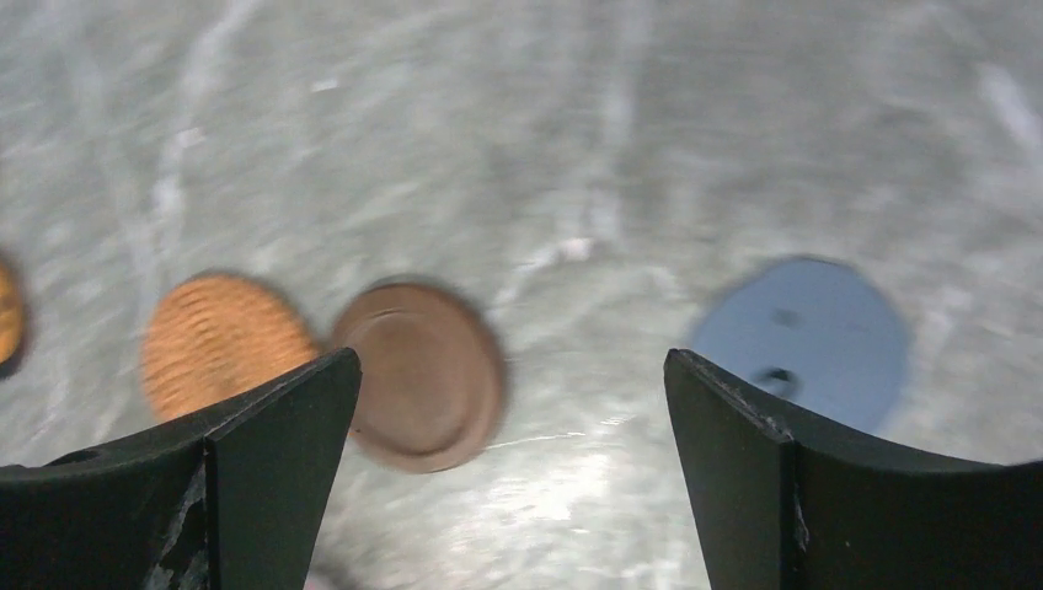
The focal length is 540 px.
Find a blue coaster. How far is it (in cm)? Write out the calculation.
Location: (802, 332)
Edge pixels: (733, 291), (906, 377)
Apparent size = sqrt((906 - 733)^2 + (377 - 291)^2) = 193 px
Actual size: about 7.3 cm
Depth = focal length * actual size / apparent size = 540 * 7.3 / 193 = 20.4 cm
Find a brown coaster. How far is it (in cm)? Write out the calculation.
Location: (422, 341)
Edge pixels: (402, 284), (443, 469)
Apparent size = sqrt((443 - 402)^2 + (469 - 284)^2) = 189 px
Actual size: about 8.7 cm
Depth = focal length * actual size / apparent size = 540 * 8.7 / 189 = 24.9 cm
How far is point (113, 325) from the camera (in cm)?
28.3
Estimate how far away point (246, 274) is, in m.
0.260
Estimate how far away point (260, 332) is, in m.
0.257
